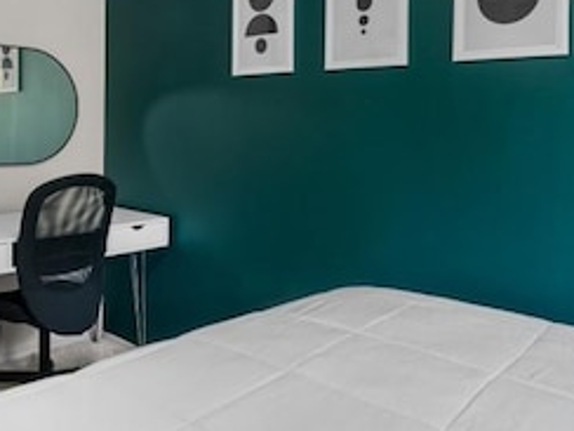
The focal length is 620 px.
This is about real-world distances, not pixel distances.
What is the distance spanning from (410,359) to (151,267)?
196 centimetres

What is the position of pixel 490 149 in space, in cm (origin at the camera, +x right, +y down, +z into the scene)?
(63, -23, 215)

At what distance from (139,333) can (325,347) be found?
6.29 feet

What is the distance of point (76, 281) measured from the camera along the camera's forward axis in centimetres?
248

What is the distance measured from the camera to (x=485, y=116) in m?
2.14

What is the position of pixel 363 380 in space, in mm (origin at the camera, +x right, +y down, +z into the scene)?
(142, 335, 1412)

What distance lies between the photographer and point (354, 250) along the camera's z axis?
2.50m

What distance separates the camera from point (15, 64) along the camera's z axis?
2.92m

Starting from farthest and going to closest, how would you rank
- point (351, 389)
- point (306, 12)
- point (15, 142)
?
point (15, 142)
point (306, 12)
point (351, 389)

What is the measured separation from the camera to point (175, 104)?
3.04 meters

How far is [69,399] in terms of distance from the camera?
120 cm

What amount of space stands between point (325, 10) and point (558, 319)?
52.6 inches

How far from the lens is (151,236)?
3.01 metres

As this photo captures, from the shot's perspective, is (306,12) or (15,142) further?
(15,142)

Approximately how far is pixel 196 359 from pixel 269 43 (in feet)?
5.28

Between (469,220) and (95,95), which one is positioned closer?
(469,220)

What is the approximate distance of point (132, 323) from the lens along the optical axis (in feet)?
10.9

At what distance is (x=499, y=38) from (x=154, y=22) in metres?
1.75

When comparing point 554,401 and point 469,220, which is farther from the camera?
point 469,220

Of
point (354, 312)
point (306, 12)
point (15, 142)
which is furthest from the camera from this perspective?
point (15, 142)

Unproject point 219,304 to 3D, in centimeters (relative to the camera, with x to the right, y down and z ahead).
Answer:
(-34, 40, 296)

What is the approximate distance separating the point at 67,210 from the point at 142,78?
1.08m

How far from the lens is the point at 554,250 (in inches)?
81.5
